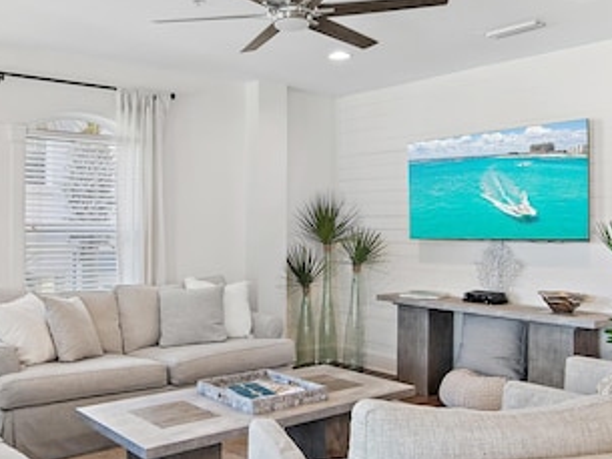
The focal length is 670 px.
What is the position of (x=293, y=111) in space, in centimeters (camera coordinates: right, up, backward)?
(-13, 113, -645)

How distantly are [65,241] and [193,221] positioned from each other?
1.17 meters

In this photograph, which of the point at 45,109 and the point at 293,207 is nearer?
the point at 45,109

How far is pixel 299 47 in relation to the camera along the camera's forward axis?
4.90m

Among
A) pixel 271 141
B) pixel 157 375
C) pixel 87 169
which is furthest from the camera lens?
pixel 271 141

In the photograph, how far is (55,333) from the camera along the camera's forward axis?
422 centimetres

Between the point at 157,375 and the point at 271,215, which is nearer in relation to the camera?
the point at 157,375

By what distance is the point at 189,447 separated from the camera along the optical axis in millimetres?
2843

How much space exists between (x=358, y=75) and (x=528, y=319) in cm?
242

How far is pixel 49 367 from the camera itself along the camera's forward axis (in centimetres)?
402

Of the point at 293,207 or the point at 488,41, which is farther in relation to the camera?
the point at 293,207

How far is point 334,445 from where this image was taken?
383 cm

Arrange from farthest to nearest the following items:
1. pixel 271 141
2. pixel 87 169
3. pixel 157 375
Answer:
pixel 271 141, pixel 87 169, pixel 157 375

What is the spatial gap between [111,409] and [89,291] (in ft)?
6.06

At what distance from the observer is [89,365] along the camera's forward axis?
13.6 ft

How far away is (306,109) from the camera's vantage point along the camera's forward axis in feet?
21.5

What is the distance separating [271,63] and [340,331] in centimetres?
277

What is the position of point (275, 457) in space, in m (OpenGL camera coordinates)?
(-0.10, -0.70, -2.09)

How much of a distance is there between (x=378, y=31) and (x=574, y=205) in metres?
1.87

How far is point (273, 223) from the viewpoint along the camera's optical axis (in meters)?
6.14

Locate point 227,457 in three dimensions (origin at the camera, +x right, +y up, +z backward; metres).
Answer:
(-0.47, -1.36, -3.99)

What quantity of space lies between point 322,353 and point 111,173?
263 cm

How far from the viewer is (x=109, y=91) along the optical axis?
5.20m
